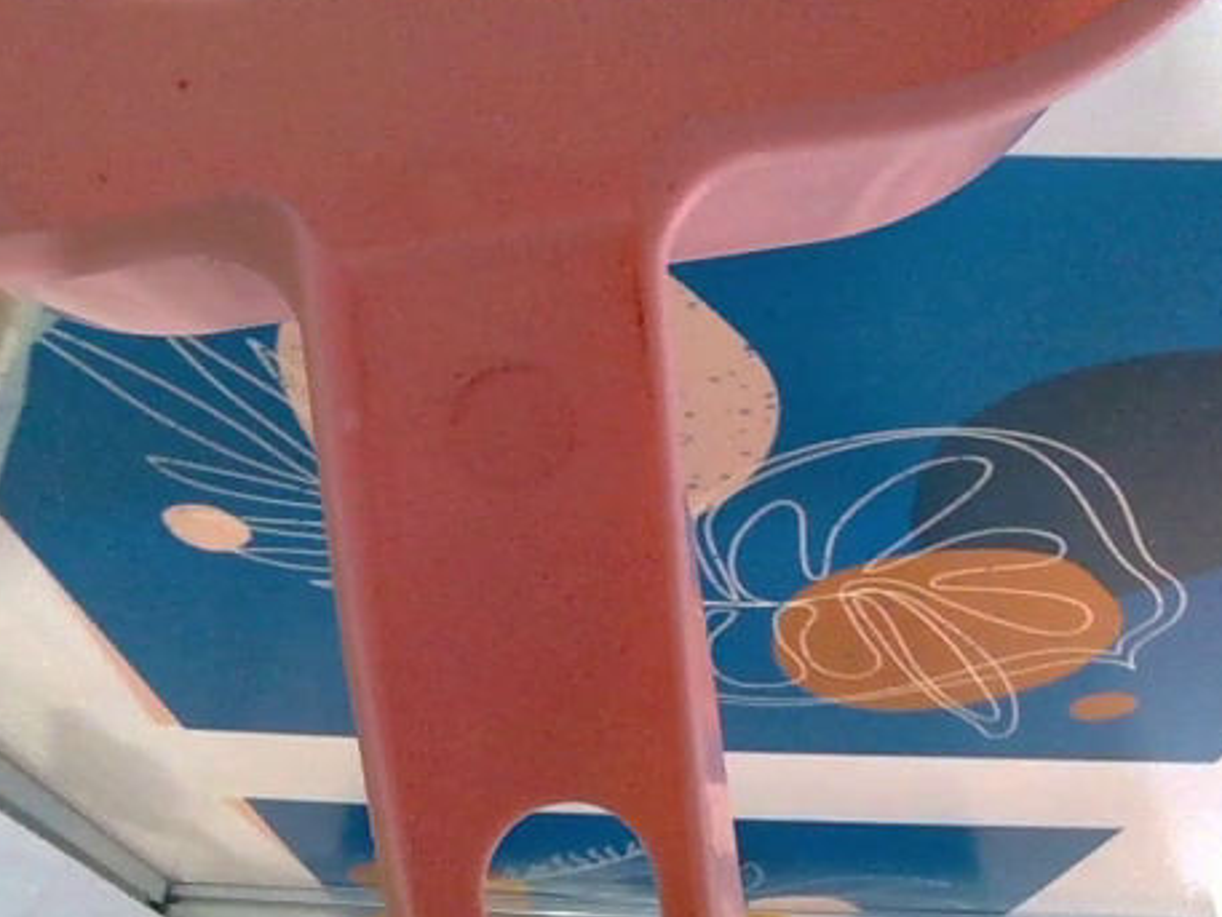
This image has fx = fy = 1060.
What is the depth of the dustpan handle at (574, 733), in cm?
7.5
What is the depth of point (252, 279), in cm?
7.8
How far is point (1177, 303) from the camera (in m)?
0.312
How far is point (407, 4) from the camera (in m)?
0.108
